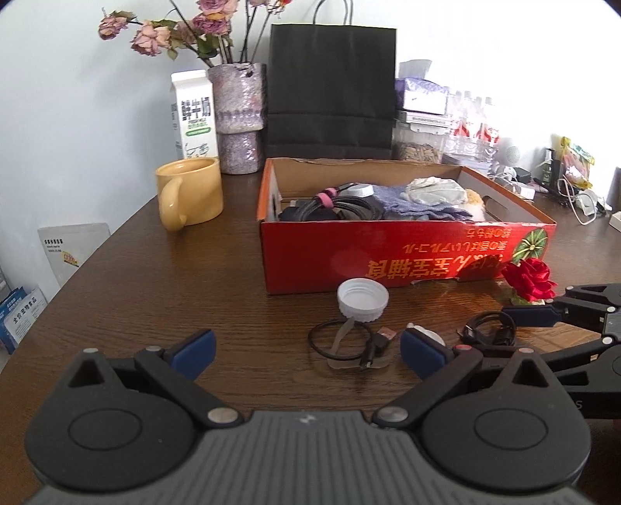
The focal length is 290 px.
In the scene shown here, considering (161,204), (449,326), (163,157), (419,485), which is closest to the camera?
(419,485)

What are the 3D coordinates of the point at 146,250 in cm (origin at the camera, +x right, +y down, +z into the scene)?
(-20.2, -1.1, 32.3)

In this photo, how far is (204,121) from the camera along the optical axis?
48.5cm

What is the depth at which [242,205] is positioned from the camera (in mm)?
441

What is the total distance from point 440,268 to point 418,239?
4.7cm

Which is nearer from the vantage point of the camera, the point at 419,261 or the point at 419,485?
the point at 419,485

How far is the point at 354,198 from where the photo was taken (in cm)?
31.4

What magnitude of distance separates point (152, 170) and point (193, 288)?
0.592 meters

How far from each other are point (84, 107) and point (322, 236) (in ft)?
2.818

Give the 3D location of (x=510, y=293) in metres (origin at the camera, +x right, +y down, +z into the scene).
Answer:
(0.212, 0.036, 0.250)

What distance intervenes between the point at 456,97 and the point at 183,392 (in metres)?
0.762

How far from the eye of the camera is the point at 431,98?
0.475m

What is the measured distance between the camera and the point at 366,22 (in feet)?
1.614

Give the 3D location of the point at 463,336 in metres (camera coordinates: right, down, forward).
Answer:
(0.117, 0.058, 0.192)

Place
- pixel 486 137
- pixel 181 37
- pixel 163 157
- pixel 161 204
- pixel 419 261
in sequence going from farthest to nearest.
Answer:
pixel 163 157, pixel 486 137, pixel 181 37, pixel 161 204, pixel 419 261

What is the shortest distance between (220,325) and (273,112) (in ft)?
1.509

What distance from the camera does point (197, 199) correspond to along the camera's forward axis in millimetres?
364

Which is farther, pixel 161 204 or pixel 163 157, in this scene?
pixel 163 157

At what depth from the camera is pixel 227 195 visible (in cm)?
48.3

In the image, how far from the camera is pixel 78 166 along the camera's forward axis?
657mm

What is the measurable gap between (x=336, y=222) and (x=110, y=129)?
77.8cm

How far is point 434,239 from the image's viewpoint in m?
0.233
